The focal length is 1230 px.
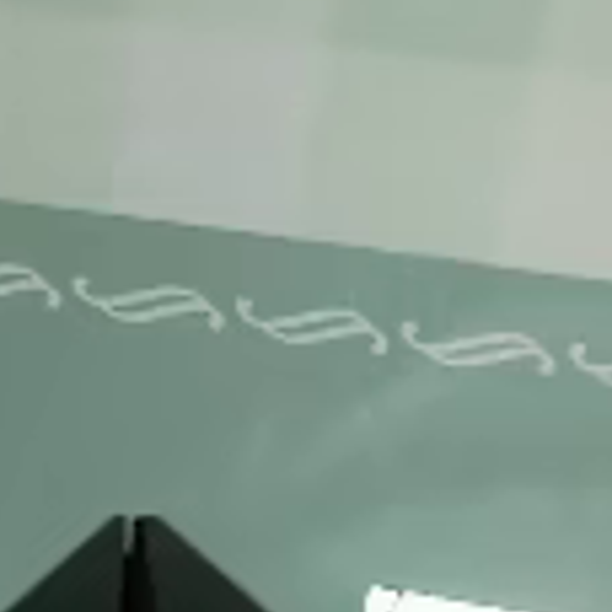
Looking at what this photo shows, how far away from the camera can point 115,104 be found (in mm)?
259

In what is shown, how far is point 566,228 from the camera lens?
274mm

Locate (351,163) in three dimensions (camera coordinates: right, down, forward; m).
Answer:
(0.009, -0.030, 0.266)

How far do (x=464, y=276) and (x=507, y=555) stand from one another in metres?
0.075

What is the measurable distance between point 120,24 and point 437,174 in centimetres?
7.4

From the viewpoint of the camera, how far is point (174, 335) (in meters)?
0.282

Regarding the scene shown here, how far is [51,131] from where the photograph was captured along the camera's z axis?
261 millimetres

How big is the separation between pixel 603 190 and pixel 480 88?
0.114 feet

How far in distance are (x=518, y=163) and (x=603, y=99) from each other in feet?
0.068

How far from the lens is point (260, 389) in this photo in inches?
11.36

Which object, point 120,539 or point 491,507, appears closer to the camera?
point 120,539

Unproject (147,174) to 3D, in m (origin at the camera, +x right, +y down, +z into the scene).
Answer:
(-0.034, -0.029, 0.266)

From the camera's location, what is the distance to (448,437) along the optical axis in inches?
11.62

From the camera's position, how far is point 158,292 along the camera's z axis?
0.278m

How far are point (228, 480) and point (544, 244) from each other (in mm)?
92

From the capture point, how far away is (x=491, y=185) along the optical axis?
0.883 feet

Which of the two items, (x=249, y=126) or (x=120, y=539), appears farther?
(x=249, y=126)

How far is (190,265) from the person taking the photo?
0.275 meters

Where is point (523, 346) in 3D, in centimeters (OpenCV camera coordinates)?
(4.8, 0.9, 28.5)

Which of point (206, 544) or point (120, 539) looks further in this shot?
point (206, 544)
